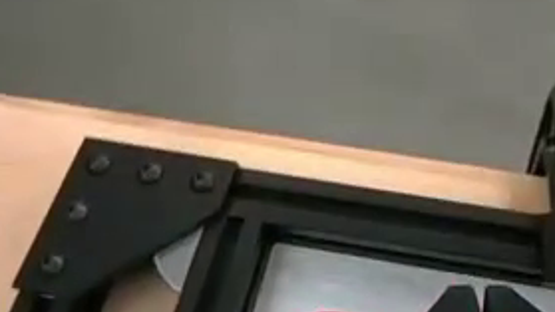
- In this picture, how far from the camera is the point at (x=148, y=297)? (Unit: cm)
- 24.9 centimetres
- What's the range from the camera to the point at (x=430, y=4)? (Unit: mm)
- 1298 millimetres
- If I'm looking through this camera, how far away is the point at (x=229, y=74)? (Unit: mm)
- 1296 millimetres
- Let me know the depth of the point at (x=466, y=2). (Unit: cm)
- 128.5 centimetres
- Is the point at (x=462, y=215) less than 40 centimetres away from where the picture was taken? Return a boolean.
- true
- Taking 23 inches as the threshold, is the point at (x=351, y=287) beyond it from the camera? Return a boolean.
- false
